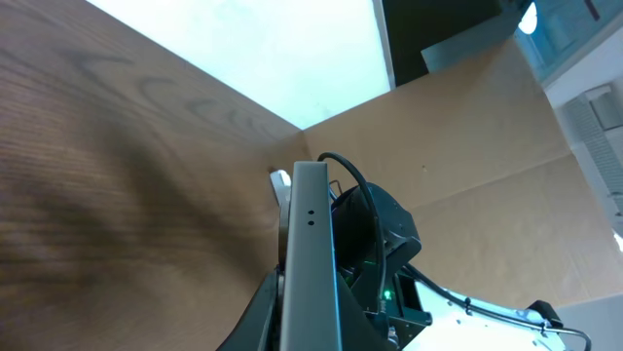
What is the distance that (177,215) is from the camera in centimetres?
42.2

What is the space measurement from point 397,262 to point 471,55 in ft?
3.357

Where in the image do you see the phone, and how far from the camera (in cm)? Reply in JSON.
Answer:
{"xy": [310, 254], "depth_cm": 8.5}

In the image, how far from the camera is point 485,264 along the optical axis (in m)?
0.956

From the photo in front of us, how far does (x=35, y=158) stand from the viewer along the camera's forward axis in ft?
0.919

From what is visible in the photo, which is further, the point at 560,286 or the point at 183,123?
the point at 560,286

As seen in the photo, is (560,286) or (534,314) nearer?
(534,314)

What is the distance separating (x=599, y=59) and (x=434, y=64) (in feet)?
9.191

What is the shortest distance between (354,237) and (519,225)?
3.032 ft

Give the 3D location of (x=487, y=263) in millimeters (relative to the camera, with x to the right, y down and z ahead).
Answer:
(526, 266, 954)

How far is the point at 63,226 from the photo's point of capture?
0.922 ft

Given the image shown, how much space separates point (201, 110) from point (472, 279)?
2.965 ft

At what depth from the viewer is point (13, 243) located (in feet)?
0.795

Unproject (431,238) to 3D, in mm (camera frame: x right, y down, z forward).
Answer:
(378, 200, 1014)

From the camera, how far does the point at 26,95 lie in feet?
0.962

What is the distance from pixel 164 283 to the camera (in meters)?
0.363

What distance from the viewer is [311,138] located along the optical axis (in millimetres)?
1197

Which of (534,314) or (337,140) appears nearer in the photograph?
(534,314)
